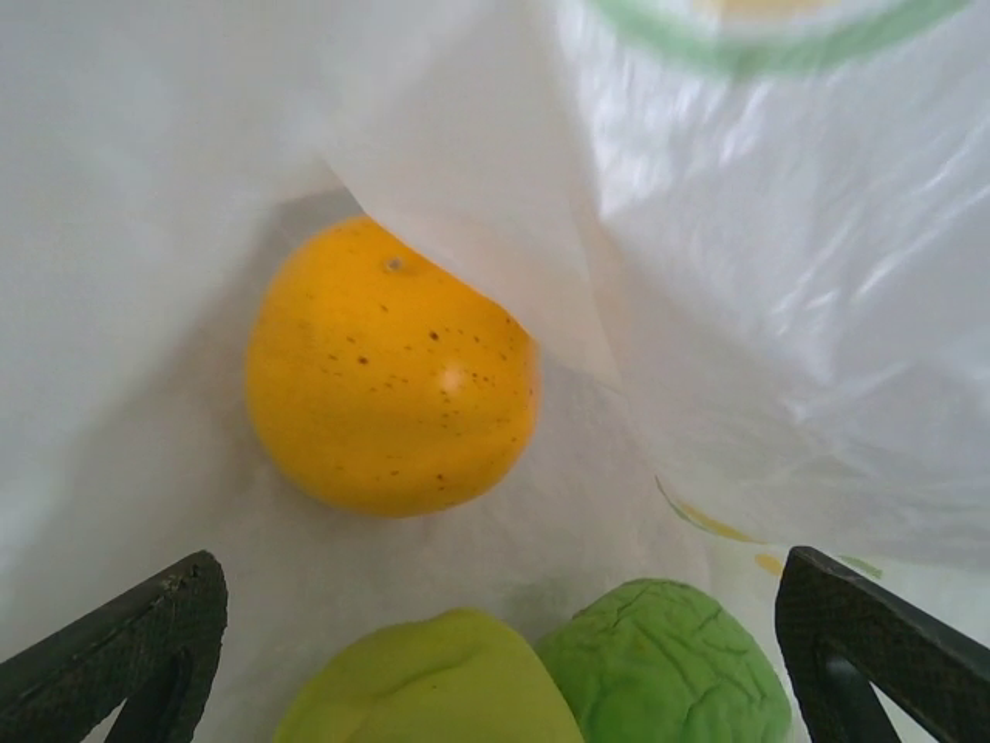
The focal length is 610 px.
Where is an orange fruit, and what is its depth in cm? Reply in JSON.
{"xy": [393, 380], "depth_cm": 14.3}
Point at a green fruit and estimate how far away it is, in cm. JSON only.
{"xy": [655, 664], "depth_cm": 16.5}
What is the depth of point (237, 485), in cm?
16.5
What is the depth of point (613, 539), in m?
0.254
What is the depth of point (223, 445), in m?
0.167
